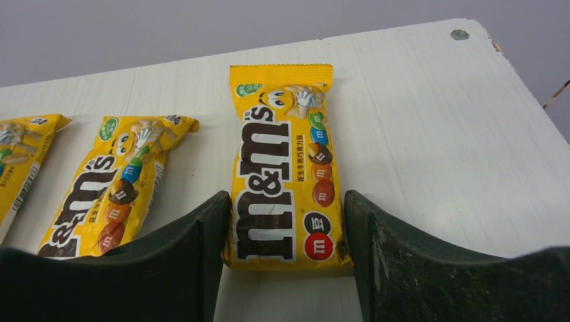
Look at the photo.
Question: Determine if the end effector, advanced 2.2 cm along its pointing direction, would still be short of the yellow candy bag at (26,132).
Answer: Yes.

Question: The yellow packet at (105,206) within 6.1 cm of the fingers' ends?
Answer: No.

Question: left or right of the gripper, the yellow candy bag at (26,132)?
Answer: Left.

